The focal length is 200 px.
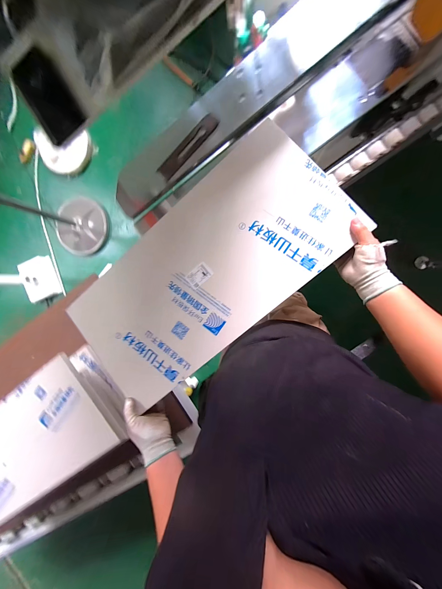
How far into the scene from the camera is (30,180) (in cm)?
155.0

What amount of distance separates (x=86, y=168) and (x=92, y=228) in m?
0.505

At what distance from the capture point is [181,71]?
135.6 cm

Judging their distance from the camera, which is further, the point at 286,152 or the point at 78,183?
the point at 78,183

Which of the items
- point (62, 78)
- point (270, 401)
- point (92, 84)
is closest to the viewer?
point (270, 401)

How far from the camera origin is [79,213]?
4.881 feet

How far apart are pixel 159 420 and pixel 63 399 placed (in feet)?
1.128

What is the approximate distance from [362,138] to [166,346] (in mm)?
781

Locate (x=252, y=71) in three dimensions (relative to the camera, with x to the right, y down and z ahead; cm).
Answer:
(6.8, -48.8, 44.2)

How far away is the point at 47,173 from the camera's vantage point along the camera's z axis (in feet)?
5.100

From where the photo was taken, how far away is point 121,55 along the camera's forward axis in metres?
0.323

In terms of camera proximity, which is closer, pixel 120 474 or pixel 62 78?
pixel 62 78

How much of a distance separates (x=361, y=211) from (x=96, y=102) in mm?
537

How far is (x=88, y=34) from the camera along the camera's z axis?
1.110ft

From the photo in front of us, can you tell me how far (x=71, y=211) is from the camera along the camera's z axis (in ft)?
4.825

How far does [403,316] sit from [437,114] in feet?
1.452

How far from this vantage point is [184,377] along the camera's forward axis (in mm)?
476

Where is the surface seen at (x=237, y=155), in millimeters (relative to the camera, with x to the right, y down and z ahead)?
(39, -327, 476)

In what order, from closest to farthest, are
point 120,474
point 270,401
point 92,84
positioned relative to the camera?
point 270,401, point 92,84, point 120,474

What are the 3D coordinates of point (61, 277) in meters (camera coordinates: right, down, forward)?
(-1.291, -0.140, 1.635)

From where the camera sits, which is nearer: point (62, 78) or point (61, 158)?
point (62, 78)

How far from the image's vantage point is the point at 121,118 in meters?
1.461

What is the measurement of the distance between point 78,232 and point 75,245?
0.250 metres
